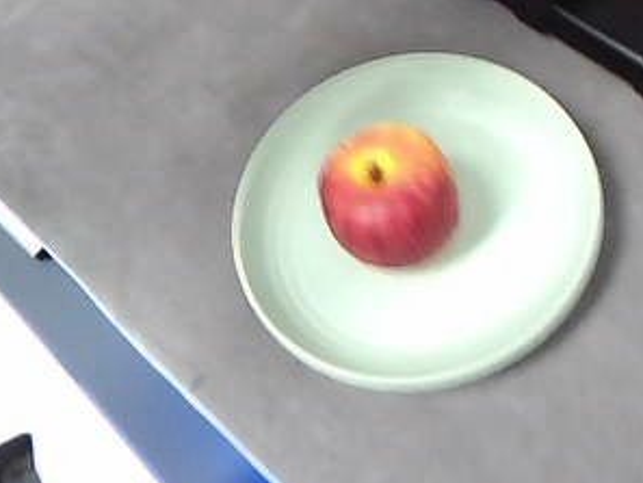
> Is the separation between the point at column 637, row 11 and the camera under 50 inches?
Yep.
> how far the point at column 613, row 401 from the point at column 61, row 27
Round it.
17 inches.
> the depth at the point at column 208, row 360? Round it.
21 inches.
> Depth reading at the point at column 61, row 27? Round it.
26 inches.
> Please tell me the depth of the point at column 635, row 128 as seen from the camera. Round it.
21 inches.
